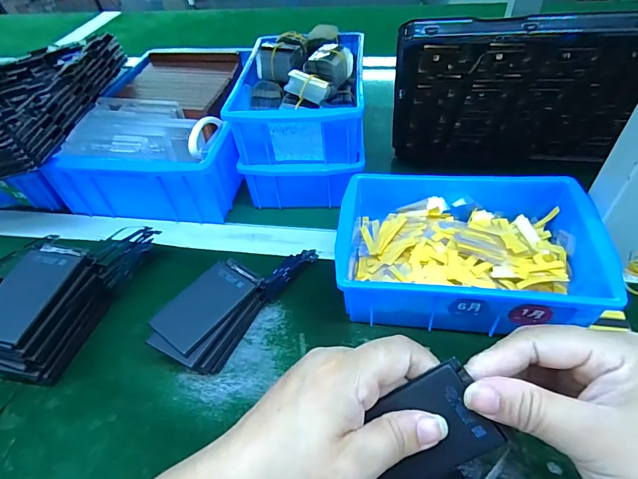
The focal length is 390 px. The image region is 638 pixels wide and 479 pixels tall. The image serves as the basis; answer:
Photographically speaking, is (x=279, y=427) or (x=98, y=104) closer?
(x=279, y=427)

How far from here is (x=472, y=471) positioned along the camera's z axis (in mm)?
255

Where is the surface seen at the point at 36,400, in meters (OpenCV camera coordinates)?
(-0.218, 0.125, 0.303)

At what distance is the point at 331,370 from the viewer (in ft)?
0.584

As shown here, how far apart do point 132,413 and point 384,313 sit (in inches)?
8.19

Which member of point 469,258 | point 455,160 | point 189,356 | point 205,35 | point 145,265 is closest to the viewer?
point 189,356

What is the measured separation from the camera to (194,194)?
1.338 ft

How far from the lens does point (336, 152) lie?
0.385m

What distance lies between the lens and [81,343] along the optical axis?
336 mm

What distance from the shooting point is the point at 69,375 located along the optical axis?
31.8 cm

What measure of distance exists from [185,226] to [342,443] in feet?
1.073

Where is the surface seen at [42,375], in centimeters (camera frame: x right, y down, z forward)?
(-21.2, 10.4, 30.0)

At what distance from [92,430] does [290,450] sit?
0.207 m

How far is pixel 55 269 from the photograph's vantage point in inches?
11.86

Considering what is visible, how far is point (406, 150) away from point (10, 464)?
0.476 meters

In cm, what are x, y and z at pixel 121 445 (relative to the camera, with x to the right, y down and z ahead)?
(-14.2, 14.8, 28.2)

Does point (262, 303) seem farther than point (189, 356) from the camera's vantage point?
Yes

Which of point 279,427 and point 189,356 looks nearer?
point 279,427

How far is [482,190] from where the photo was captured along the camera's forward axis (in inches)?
14.82

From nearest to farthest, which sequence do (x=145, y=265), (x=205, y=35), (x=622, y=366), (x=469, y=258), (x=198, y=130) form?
1. (x=622, y=366)
2. (x=469, y=258)
3. (x=145, y=265)
4. (x=198, y=130)
5. (x=205, y=35)

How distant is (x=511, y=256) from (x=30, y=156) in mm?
449

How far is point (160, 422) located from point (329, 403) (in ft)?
0.610

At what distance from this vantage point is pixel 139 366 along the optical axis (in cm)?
32.2
